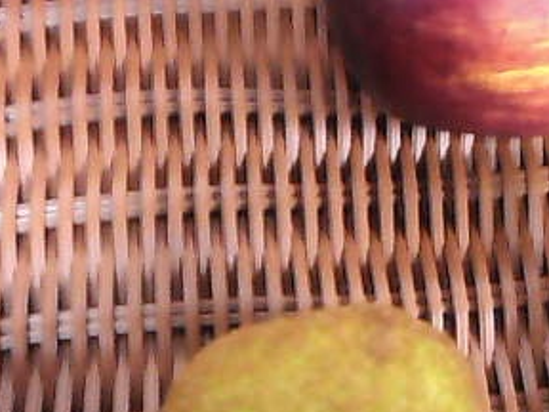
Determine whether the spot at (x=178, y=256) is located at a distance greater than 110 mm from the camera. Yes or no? Yes
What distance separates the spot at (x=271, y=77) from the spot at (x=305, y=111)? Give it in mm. 10
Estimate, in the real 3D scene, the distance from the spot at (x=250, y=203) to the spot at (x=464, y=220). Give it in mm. 44
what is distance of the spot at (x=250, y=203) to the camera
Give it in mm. 177
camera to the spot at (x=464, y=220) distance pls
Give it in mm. 178
